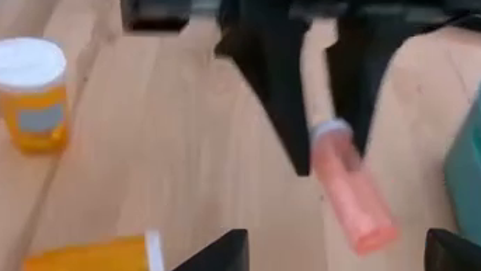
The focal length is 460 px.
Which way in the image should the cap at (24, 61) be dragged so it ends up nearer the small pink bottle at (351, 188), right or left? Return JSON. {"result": "right"}
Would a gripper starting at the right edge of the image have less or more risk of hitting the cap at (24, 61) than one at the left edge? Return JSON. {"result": "less"}
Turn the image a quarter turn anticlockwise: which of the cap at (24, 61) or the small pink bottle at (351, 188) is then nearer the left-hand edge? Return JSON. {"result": "the cap"}
